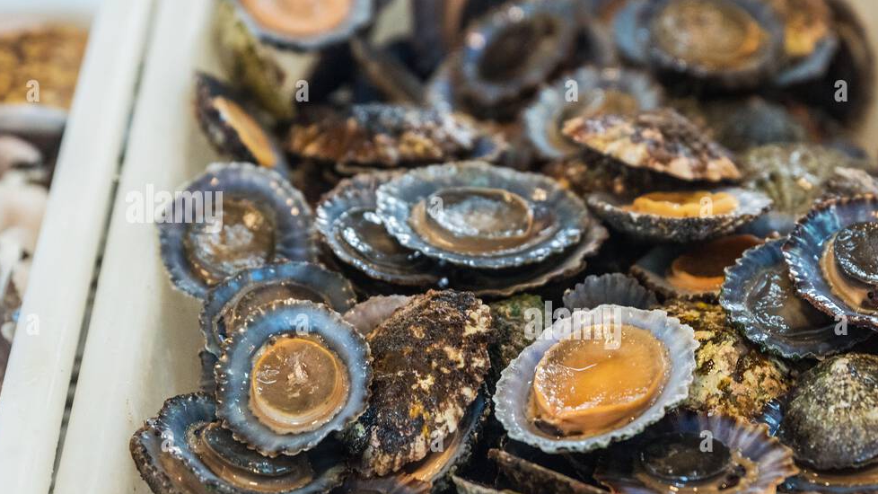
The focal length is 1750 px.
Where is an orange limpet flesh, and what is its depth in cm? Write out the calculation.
Position in the image: (599, 379)
Edges: (532, 410), (665, 348)
Size in pixels = sqrt((665 - 532)^2 + (410 - 348)^2) = 147 px
Physical size: about 3.2 cm
Distance from the camera = focal length * physical size / size in pixels = 1750 * 3.2 / 147 = 38.1 cm
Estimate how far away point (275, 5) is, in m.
0.497
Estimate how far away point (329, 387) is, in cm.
38.0
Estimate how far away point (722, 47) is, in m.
0.502
